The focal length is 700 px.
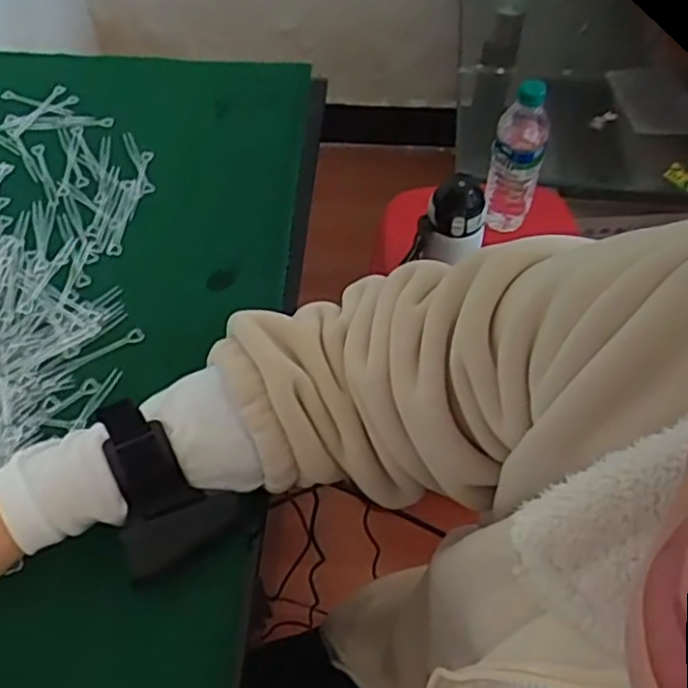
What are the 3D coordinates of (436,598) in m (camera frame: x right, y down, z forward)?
(0.055, 0.151, 0.414)

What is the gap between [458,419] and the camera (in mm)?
370

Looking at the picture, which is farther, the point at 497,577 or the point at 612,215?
the point at 612,215

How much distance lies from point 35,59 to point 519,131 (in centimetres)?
57.0

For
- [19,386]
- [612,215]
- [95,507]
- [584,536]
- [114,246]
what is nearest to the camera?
[584,536]

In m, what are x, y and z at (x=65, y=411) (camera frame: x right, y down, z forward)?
(-0.193, 0.047, 0.484)

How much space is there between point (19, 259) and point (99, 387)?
148mm

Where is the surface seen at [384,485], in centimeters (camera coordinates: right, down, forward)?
(2.5, 8.8, 43.3)

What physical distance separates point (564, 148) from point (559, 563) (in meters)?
1.173

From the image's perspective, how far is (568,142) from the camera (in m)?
1.236

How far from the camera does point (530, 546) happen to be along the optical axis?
195 mm

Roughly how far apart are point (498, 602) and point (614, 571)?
154mm

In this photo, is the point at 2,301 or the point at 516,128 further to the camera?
the point at 516,128

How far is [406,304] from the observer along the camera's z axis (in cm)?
39.3

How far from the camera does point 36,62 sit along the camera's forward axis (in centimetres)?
69.6

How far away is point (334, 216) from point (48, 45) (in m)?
0.717

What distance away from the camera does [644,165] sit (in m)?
1.064

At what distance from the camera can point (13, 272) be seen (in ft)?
1.806

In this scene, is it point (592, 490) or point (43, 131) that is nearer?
point (592, 490)

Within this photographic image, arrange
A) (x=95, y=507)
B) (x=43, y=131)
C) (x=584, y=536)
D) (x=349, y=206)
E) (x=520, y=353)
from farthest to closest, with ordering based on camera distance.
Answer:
1. (x=349, y=206)
2. (x=43, y=131)
3. (x=95, y=507)
4. (x=520, y=353)
5. (x=584, y=536)

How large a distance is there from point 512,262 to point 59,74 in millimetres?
540

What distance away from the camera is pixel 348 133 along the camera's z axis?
1.667 meters

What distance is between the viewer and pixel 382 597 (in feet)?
1.962
